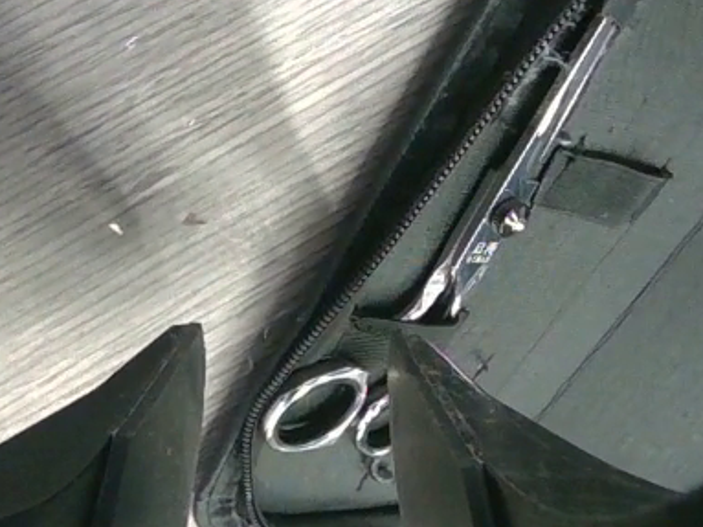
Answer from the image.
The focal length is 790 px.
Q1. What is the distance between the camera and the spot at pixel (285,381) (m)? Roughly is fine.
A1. roughly 0.18 m

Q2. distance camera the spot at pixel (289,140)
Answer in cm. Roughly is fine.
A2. roughly 15 cm

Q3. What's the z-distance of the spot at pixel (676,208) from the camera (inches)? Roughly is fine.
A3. roughly 8 in

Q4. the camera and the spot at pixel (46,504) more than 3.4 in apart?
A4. nope

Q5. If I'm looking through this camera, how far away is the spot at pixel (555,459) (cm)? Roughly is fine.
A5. roughly 8 cm

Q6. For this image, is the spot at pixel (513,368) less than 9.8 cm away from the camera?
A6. nope

